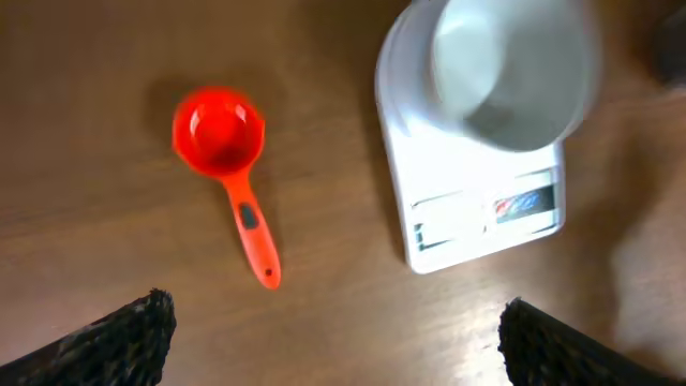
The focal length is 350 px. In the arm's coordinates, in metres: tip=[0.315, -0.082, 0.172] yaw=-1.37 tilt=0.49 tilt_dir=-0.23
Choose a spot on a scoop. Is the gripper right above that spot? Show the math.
Scoop: pixel (223, 135)
Going straight down, the gripper lands at: (291, 230)
Gap right in the image ≈ -0.052 m
Gap up in the image ≈ 0.073 m
Image right, in the arm's axes = (cos(yaw), sin(yaw)) = (cos(-1.37), sin(-1.37)) = (0.199, -0.980)
Image up, in the arm's axes = (-sin(yaw), cos(yaw)) = (0.980, 0.199)
Move = gap right × image right + gap up × image up = -0.052 × (0.199, -0.980) + 0.073 × (0.980, 0.199) = (0.061, 0.065) m
Target = tip + move = (0.315, -0.082) + (0.061, 0.065) = (0.376, -0.017) m
Length of the move = √(0.061² + 0.065²) = 0.089 m
Lined up (within 0.02 m)? 0.089 ≥ 0.02, so no
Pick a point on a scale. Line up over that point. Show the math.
Scale: pixel (471, 209)
Going straight down, the gripper lands at: (291, 230)
Gap right in the image ≈ 0.150 m
Gap up in the image ≈ 0.017 m
Image right, in the arm's axes = (cos(yaw), sin(yaw)) = (cos(-1.37), sin(-1.37)) = (0.199, -0.980)
Image up, in the arm's axes = (-sin(yaw), cos(yaw)) = (0.980, 0.199)
Move = gap right × image right + gap up × image up = 0.150 × (0.199, -0.980) + 0.017 × (0.980, 0.199) = (0.047, -0.144) m
Target = tip + move = (0.315, -0.082) + (0.047, -0.144) = (0.362, -0.226) m
Length of the move = √(0.047² + (-0.144)²) = 0.151 m
Lined up before moving (within 0.02 m)? 0.151 ≥ 0.02, so no
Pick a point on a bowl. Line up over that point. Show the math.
Bowl: pixel (515, 70)
Going straight down, the gripper lands at: (291, 230)
Gap right in the image ≈ 0.171 m
Gap up in the image ≈ 0.129 m
Image right, in the arm's axes = (cos(yaw), sin(yaw)) = (cos(-1.37), sin(-1.37)) = (0.199, -0.980)
Image up, in the arm's axes = (-sin(yaw), cos(yaw)) = (0.980, 0.199)
Move = gap right × image right + gap up × image up = 0.171 × (0.199, -0.980) + 0.129 × (0.980, 0.199) = (0.160, -0.142) m
Target = tip + move = (0.315, -0.082) + (0.160, -0.142) = (0.475, -0.224) m
Length of the move = √(0.160² + (-0.142)²) = 0.214 m
Lined up before moving (within 0.02 m)? 0.214 ≥ 0.02, so no
